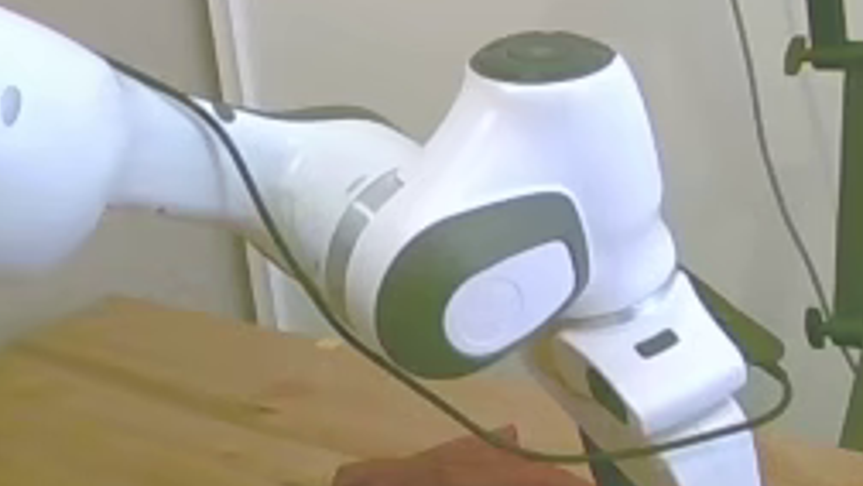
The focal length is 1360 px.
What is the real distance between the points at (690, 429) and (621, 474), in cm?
16.7
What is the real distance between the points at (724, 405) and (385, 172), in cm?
19.9
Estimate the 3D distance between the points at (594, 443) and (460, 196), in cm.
26.2
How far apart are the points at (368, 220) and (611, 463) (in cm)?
27.9
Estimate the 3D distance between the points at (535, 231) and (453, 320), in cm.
5.4
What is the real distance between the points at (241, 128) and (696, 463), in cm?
27.0
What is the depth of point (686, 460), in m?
0.647
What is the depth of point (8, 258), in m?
0.499
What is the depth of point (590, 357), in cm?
66.6
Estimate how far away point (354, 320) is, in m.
0.633
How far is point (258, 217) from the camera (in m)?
0.689
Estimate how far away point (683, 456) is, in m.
0.647
